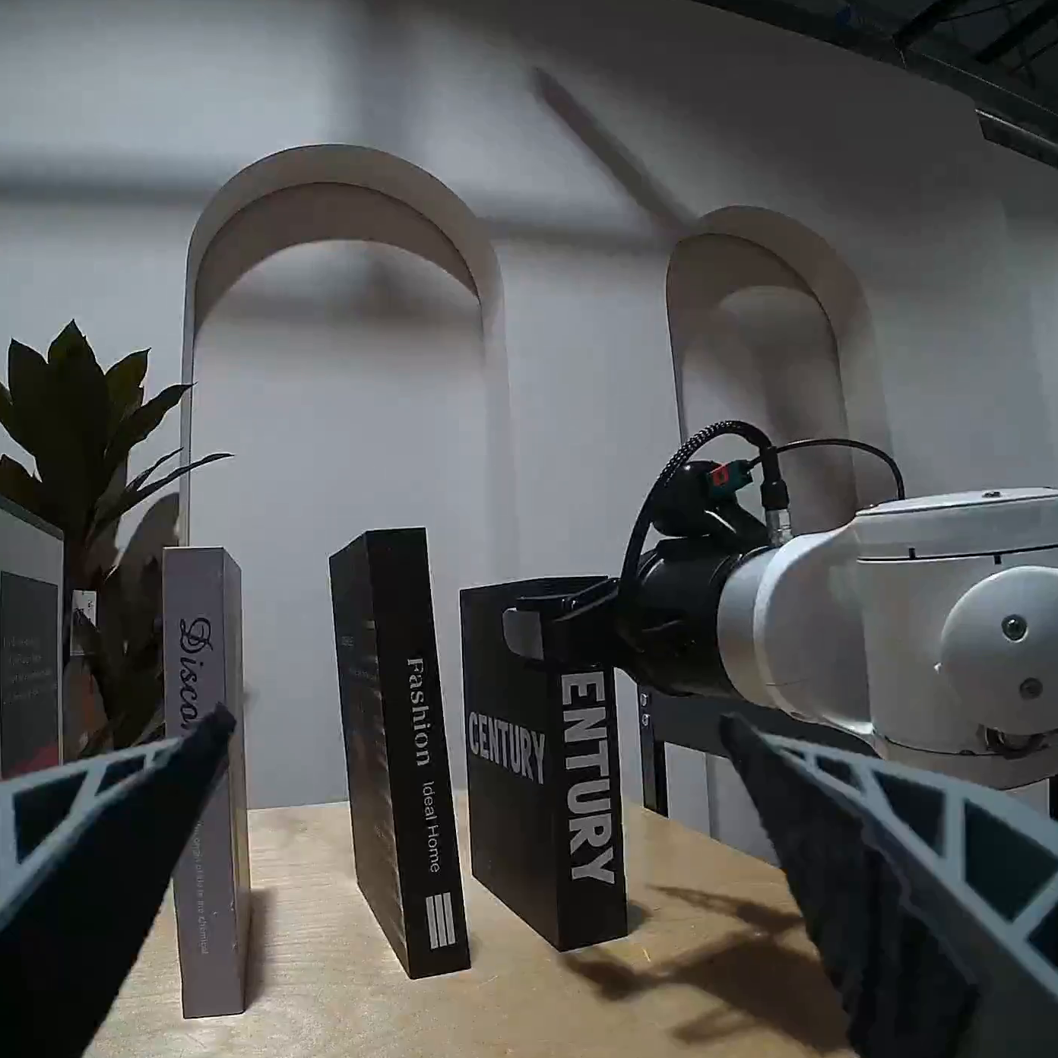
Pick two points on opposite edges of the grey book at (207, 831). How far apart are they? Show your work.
Actual size: about 23.9 cm
Opposite edges: (198, 547), (214, 1015)
Size in the image = sqrt((214 - 198)^2 + (1015 - 547)^2) = 468 px
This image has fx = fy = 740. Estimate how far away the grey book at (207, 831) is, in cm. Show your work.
Depth = focal length * actual size / size in the image = 740 * 23.9 / 468 = 37.8 cm
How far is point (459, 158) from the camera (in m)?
1.950
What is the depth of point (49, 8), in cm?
166.8
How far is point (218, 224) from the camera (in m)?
1.861
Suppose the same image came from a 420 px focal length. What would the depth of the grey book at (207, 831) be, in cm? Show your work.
Depth = focal length * actual size / size in the image = 420 * 23.9 / 468 = 21.4 cm
